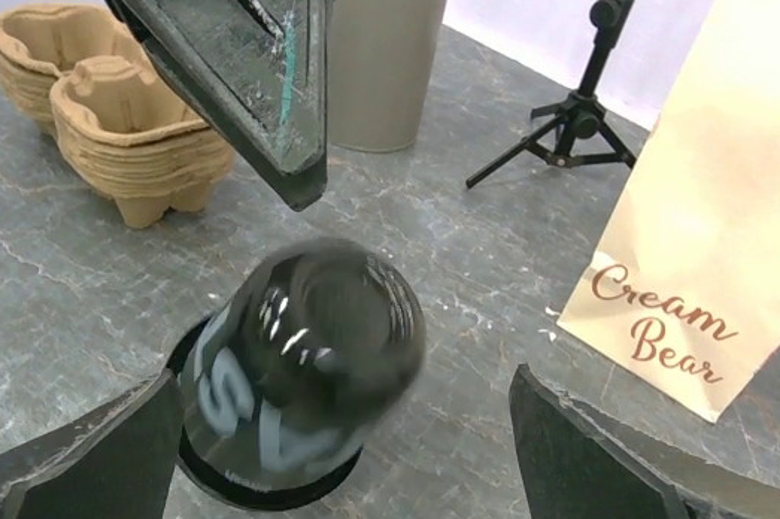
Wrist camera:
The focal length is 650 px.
[request] How far to the side of the end effector does the black cup @ <299, 364> lie? Report lengths in centimetres.
[reply] Maybe 1.5 cm to the left.
[request] State whether the brown paper bag @ <767, 176> appears left or right of the gripper.
[reply] Right.
[request] What's the remaining forward stroke to the brown paper bag @ <767, 176>? Report lengths in centimetres.
[reply] I'd say 16.4 cm.
